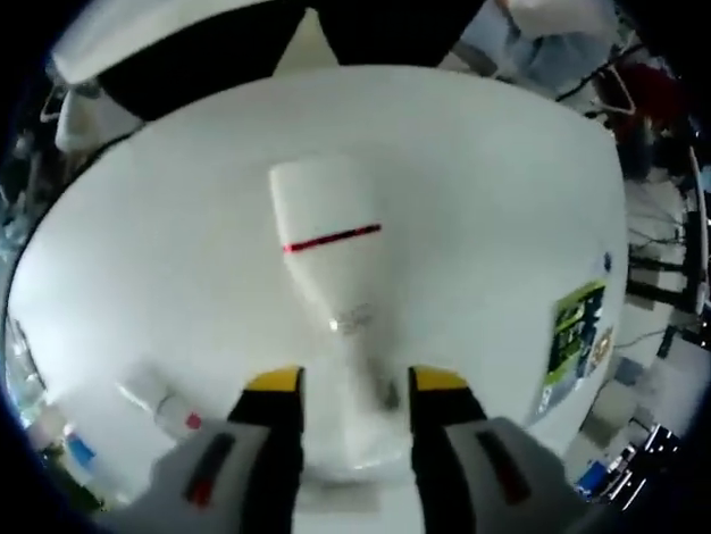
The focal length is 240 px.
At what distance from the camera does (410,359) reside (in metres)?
0.137

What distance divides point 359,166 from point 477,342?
0.135m

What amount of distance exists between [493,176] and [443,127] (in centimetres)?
4.5

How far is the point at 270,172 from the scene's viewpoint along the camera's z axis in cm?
11.2

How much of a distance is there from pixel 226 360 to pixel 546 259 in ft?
0.782

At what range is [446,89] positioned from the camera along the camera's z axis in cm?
11.4

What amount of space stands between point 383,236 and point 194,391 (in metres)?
0.166

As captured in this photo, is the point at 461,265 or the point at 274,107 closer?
the point at 274,107

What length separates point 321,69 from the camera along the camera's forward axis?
0.105m

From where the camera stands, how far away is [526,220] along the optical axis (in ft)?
0.440

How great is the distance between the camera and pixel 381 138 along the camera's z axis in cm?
11.6

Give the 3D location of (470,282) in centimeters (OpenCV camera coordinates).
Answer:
(7.1, 1.0, 13.5)

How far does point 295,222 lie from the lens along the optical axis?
4.57 inches

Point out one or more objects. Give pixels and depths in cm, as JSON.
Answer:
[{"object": "white tube", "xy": [333, 289], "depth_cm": 12.2}, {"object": "white table", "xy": [492, 209], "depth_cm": 12.9}]

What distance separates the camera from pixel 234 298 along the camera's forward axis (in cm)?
11.9

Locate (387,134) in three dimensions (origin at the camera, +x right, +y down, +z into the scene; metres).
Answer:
(0.018, -0.073, 0.116)
